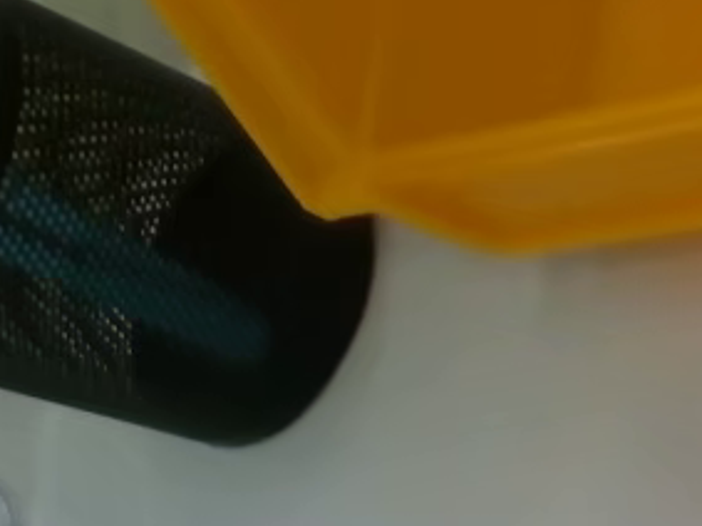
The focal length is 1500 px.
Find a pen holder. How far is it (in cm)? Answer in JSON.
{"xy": [127, 269], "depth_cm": 29.8}
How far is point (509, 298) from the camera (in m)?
0.306
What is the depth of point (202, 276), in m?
0.309
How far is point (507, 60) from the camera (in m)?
0.281
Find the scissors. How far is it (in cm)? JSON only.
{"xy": [48, 241], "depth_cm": 28.6}
